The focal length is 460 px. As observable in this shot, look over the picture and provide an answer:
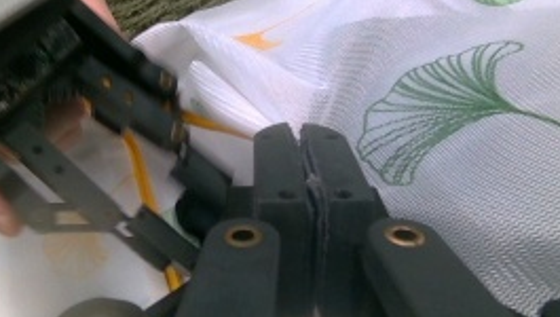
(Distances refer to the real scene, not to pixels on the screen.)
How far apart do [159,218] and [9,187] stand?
0.053 meters

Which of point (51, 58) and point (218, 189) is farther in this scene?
point (218, 189)

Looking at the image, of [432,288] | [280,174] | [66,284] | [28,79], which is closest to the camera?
[432,288]

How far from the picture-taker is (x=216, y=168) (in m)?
0.185

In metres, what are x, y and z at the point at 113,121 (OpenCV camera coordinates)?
(-0.068, -0.015, 0.182)

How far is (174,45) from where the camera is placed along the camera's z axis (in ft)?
0.638

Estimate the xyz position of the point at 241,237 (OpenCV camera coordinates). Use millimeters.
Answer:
(-6, 12, 72)

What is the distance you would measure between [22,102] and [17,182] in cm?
2.8

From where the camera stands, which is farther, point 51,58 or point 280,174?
point 51,58

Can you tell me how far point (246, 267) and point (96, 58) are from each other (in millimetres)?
140

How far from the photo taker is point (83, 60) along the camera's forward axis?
0.552 feet

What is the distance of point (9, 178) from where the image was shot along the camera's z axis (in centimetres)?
15.0

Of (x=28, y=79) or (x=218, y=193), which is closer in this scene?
(x=28, y=79)

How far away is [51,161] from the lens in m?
0.157

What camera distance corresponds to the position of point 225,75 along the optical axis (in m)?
0.183

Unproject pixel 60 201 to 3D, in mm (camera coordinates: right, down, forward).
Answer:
(-81, 16, 165)

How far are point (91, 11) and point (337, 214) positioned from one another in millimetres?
138

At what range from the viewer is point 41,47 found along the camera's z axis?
0.154m

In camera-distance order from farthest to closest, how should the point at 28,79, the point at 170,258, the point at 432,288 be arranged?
the point at 170,258 → the point at 28,79 → the point at 432,288

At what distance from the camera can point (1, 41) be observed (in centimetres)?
12.3

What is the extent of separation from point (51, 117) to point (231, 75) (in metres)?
0.076

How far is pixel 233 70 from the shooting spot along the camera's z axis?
18.1 centimetres
